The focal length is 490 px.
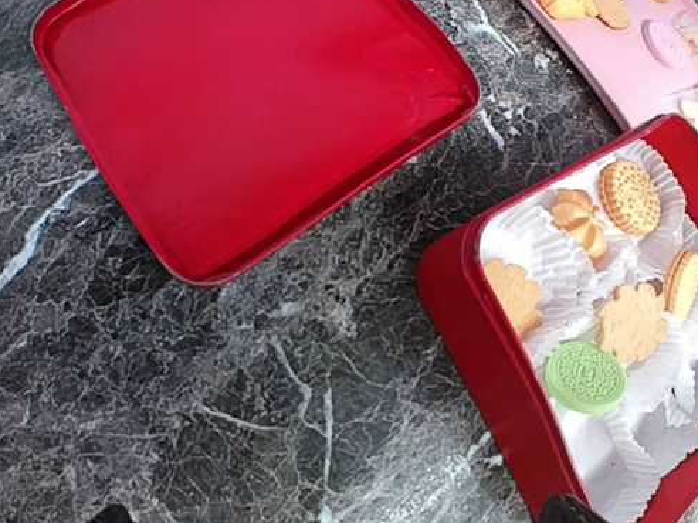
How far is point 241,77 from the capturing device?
9.02 inches

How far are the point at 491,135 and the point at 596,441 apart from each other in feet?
0.59

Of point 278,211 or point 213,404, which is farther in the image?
point 278,211

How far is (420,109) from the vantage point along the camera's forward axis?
247 mm

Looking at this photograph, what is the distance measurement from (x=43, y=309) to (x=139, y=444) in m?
0.07

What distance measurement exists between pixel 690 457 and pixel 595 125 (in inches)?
8.33

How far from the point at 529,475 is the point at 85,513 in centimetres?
20.5

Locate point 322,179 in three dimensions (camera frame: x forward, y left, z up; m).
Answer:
(0.228, 0.012, 0.039)

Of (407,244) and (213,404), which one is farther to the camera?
(407,244)

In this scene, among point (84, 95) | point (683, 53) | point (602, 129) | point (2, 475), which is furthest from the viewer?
point (683, 53)

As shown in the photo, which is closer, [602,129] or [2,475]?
[2,475]

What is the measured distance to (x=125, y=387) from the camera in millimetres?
193

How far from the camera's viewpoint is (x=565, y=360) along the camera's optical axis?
0.741 ft

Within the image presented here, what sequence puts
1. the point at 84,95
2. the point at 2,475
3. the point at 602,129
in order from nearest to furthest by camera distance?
the point at 2,475 → the point at 84,95 → the point at 602,129

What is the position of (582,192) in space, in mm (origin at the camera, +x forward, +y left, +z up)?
(249, -130, 39)

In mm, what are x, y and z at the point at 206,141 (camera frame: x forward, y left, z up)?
(219, 67, 57)

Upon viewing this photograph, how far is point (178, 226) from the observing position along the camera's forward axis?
8.25 inches

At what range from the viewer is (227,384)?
0.668 feet

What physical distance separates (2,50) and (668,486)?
438 mm

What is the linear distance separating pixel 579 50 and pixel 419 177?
16.5cm

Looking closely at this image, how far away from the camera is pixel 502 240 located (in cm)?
23.0

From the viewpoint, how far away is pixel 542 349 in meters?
0.22

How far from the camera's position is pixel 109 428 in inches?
7.39
